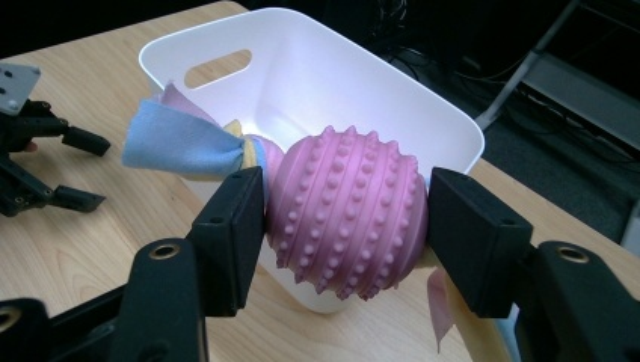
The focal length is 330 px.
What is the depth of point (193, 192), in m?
0.352
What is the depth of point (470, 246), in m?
0.077
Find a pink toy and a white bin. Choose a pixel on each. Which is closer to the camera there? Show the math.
Pink toy: at (347, 204), depth ≈ 9.0 cm
White bin: at (311, 83), depth ≈ 38.2 cm
Compare the depths: 9.0 < 38.2
Closer to the camera: pink toy
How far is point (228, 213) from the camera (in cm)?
7.2
